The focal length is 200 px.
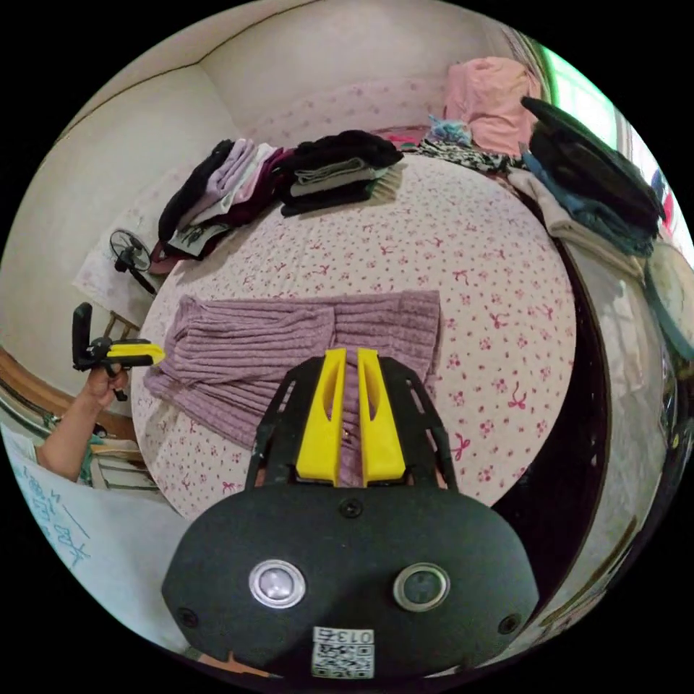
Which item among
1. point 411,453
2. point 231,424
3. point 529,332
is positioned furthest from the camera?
point 231,424

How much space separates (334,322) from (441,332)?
13.4cm

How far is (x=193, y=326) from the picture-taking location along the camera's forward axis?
1.062 ft

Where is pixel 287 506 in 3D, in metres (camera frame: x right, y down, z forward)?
(-0.017, 0.041, 0.044)

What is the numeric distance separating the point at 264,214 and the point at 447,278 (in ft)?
1.920

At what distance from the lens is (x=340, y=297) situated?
267 mm

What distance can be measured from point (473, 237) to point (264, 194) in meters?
0.583

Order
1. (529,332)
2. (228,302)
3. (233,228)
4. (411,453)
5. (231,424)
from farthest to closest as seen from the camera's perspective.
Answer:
(233,228)
(228,302)
(231,424)
(529,332)
(411,453)

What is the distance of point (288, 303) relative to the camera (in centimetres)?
29.4

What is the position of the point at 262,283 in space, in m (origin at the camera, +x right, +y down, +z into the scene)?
(-0.166, -0.134, 0.356)

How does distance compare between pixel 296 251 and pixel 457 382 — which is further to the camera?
pixel 296 251

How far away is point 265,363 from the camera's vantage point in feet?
0.830

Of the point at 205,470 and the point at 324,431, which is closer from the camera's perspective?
the point at 324,431

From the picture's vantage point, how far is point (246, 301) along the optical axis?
33.0 centimetres

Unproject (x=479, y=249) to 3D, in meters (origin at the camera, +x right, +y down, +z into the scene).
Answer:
(0.210, -0.165, 0.260)

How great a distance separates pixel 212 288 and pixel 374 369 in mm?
499

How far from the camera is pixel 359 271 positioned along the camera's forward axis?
300 millimetres

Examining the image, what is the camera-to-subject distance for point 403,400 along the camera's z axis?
8.4 cm

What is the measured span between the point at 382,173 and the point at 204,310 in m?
0.556

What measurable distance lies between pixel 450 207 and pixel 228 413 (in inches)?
21.24

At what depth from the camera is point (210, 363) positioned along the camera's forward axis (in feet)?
0.924

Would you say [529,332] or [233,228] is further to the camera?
[233,228]

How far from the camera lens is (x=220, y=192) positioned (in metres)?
0.359
